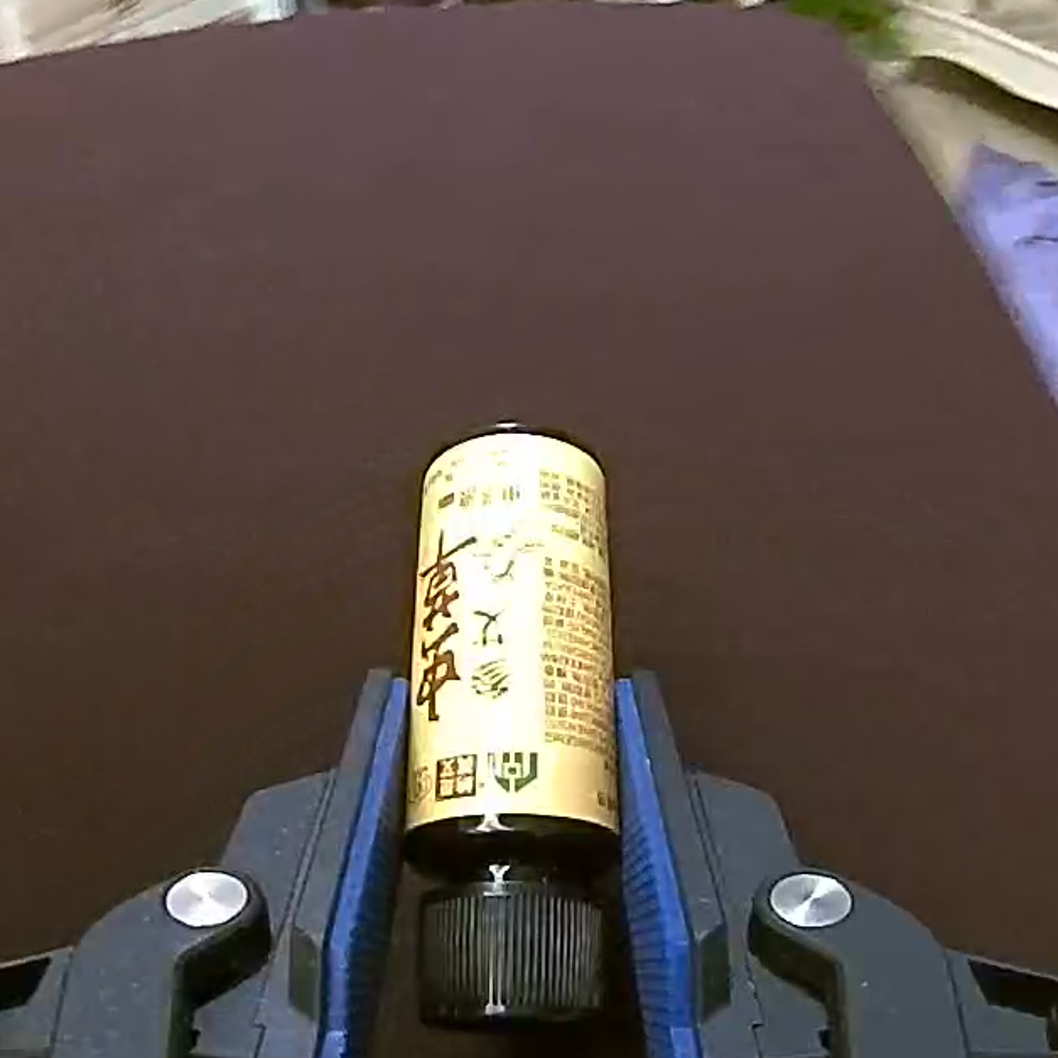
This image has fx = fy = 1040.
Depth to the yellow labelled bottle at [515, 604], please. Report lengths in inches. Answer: 4.5 in, roughly.
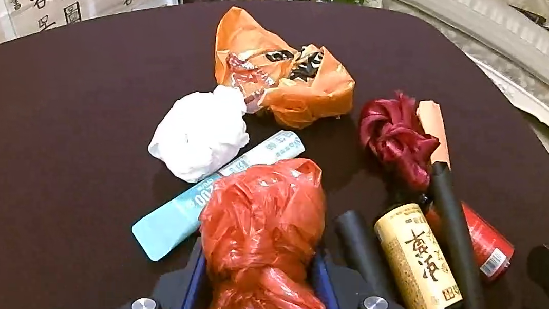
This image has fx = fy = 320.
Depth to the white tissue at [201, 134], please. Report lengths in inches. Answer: 5.6 in, roughly.
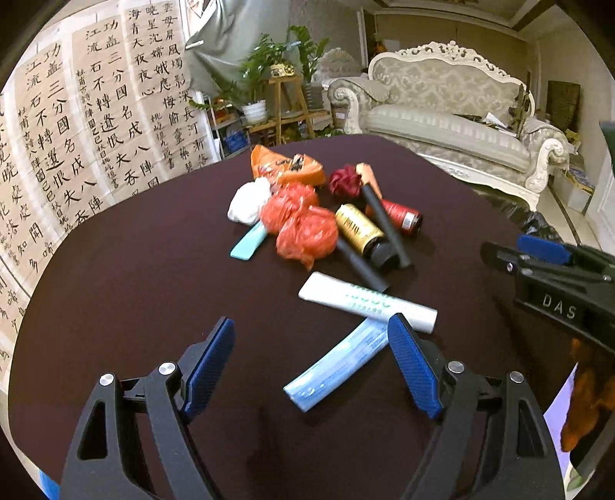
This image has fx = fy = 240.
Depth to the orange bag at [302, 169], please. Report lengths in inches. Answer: 9.8 in, roughly.
